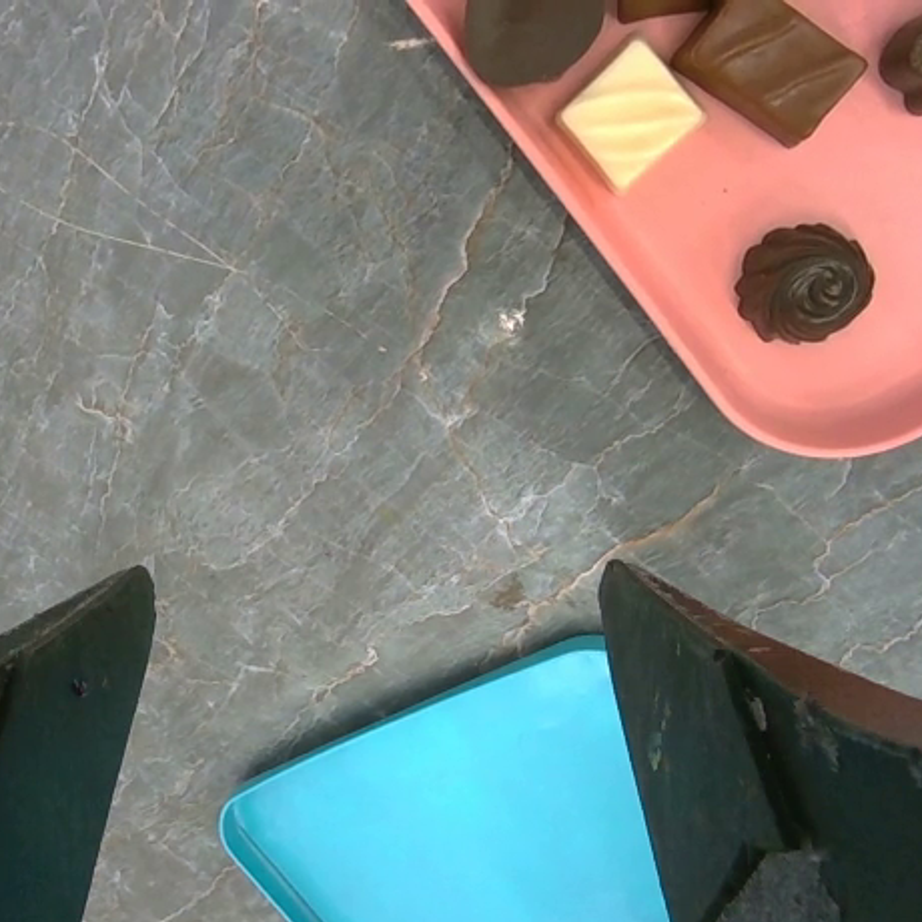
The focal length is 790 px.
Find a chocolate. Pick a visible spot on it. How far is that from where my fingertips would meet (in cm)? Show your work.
Where the fingertips would meet: at (376, 583), depth ≈ 14.9 cm
Chocolate: at (806, 279), depth ≈ 17.9 cm
Ahead = object depth − fingertip depth = 17.9 − 14.9 = 3.0 cm
Right of the fingertips ≈ 9.8 cm
Down from the fingertips ≈ -6.6 cm
Distance = √(ahead² + right² + down²) = √(3.0² + 9.8² + (-6.6)²) = 12.2 cm
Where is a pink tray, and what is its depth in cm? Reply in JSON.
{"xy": [908, 185], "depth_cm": 17.9}
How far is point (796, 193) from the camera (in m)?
0.186
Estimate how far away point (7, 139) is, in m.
0.240
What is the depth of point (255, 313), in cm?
23.8
